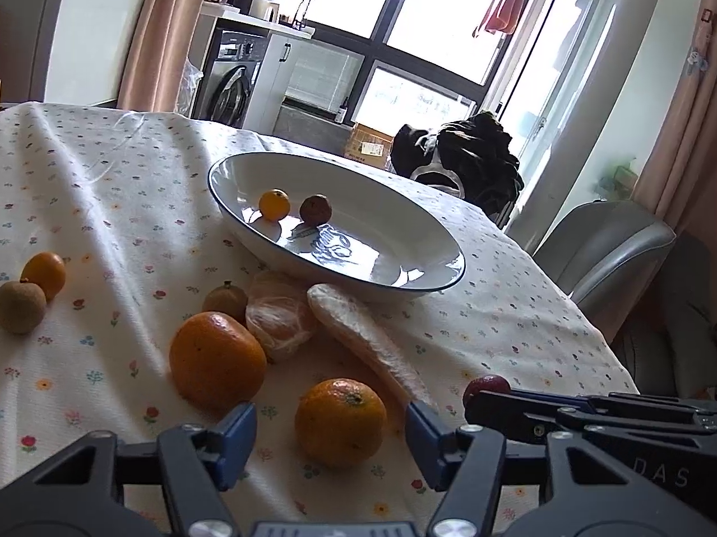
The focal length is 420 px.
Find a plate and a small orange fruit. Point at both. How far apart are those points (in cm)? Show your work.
Plate: pixel (382, 246), depth ≈ 35.9 cm
Small orange fruit: pixel (342, 418), depth ≈ 16.3 cm
Gap in the image plane ≈ 10.6 cm
Depth gap = 35.9 - 16.3 = 19.6 cm
Total distance = √(gap in the image plane² + depth gap²) = √(10.6² + 19.6²) = 22.3 cm
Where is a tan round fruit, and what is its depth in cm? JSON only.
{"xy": [18, 304], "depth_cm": 15.3}
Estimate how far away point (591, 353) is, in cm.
36.6
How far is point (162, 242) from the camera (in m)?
0.26
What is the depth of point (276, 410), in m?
0.19
